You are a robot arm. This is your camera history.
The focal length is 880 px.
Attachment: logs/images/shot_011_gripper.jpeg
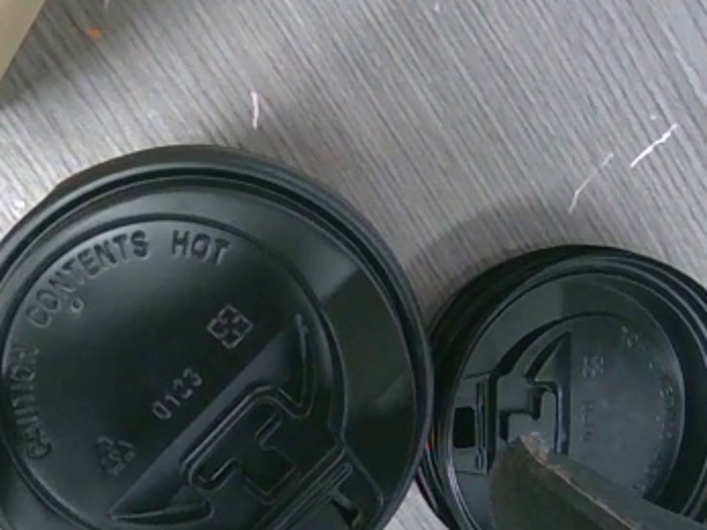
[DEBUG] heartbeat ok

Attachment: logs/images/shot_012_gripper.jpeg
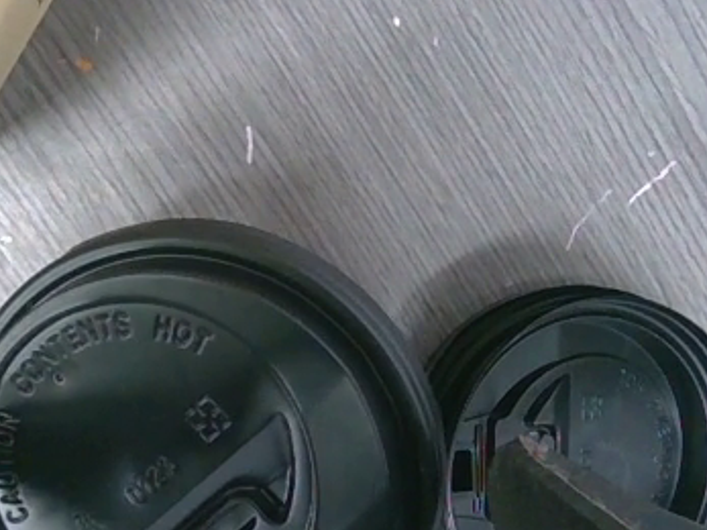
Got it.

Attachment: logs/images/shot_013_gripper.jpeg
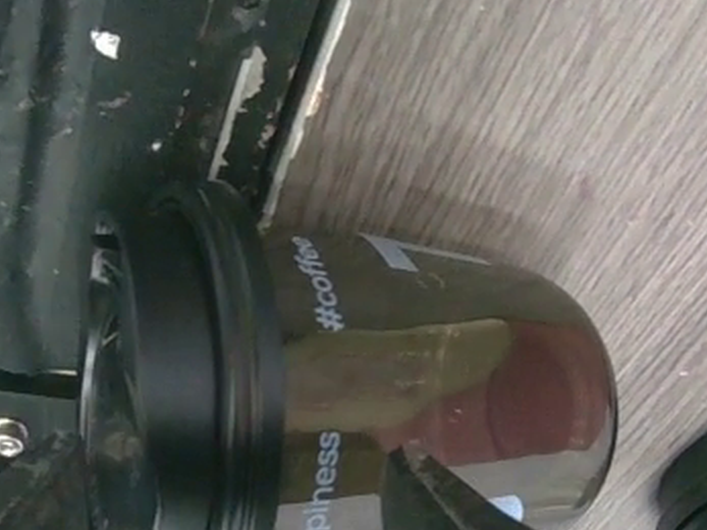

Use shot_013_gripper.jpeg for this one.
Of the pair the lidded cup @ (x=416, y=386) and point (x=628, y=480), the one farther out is point (x=628, y=480).
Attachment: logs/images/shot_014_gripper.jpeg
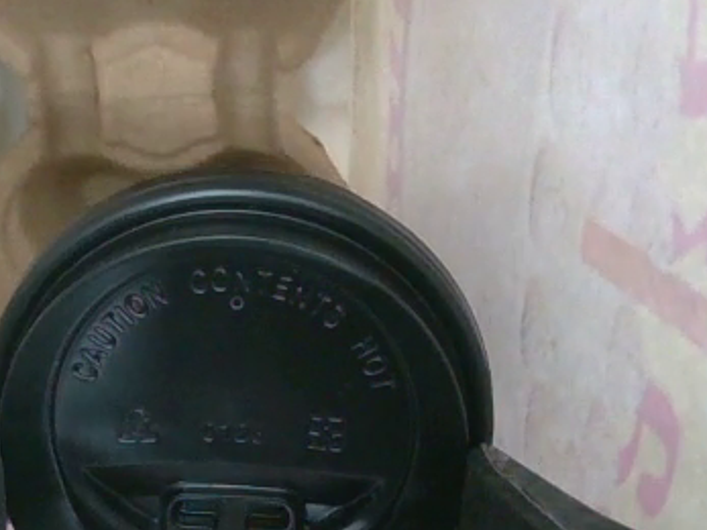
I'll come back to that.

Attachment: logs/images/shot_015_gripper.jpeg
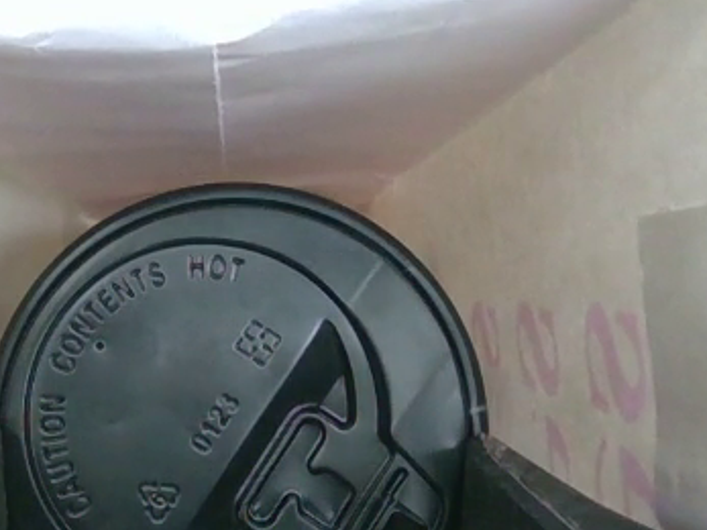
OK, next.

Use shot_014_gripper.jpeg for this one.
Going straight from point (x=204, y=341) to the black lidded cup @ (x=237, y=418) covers 13 millimetres.
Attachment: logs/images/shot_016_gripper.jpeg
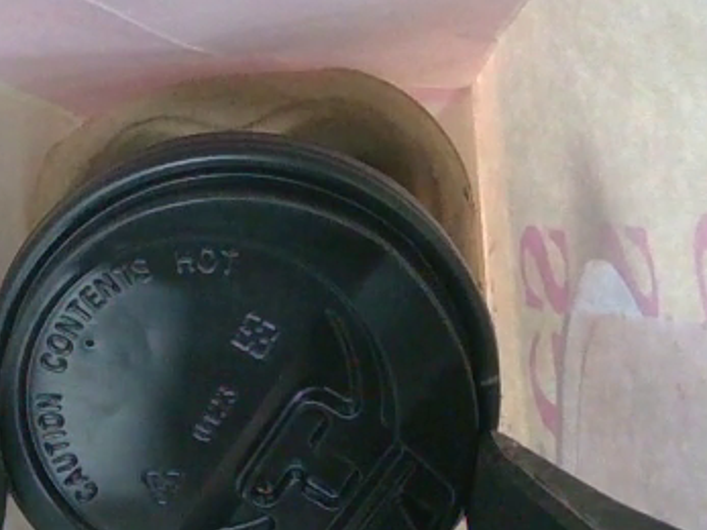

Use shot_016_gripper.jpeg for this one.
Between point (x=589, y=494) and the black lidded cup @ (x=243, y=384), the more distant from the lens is the black lidded cup @ (x=243, y=384).
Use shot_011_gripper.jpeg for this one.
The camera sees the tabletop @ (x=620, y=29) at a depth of 262 millimetres.
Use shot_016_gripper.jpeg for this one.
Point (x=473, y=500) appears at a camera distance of 141 millimetres.
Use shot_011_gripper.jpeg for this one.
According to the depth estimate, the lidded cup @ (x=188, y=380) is 150 millimetres from the camera.
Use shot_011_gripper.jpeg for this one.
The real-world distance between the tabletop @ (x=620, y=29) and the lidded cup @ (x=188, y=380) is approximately 174 millimetres.
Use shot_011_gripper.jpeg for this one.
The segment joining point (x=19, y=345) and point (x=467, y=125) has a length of 152 millimetres.
